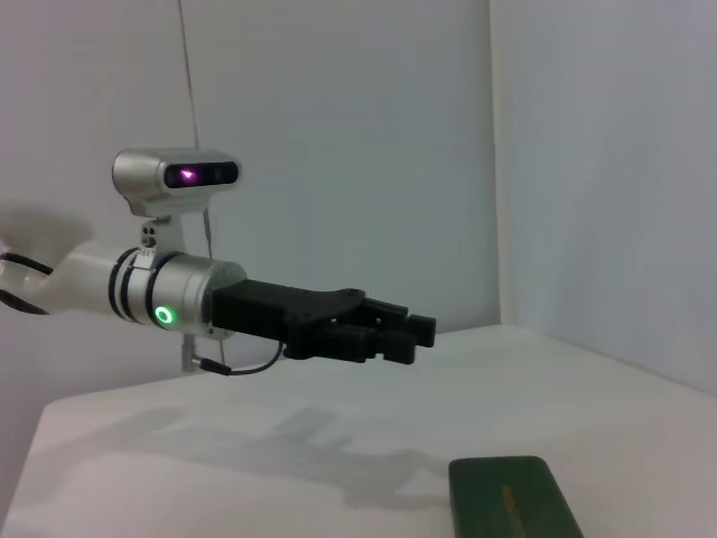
Question: Is the point at (100, 493) nearer to the camera than the point at (567, 109), or the other way round? Reply in plain English.
Answer: The point at (100, 493), I think.

Question: Which is farther out, the point at (485, 177) or the point at (63, 435)? Reply in plain English.
Answer: The point at (485, 177), it's more distant.

Question: Quick sanity check: the point at (74, 166) more than 300 millimeters out from the camera? (Y/N)
Answer: Y

